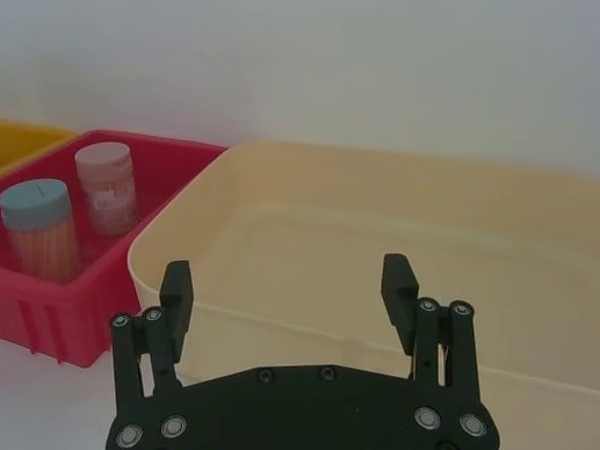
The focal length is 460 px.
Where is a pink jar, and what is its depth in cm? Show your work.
Position in the image: (102, 164)
Edges: (100, 142), (115, 234)
Span in the image = √((115 − 100)² + (234 − 142)²) = 93 px
True span ≈ 8.9 cm
Depth = focal length × true span / span in the image = 460 × 8.9 / 93 = 44.0 cm
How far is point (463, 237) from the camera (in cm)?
43.1
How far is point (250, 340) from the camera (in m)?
0.237
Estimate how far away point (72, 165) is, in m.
0.479
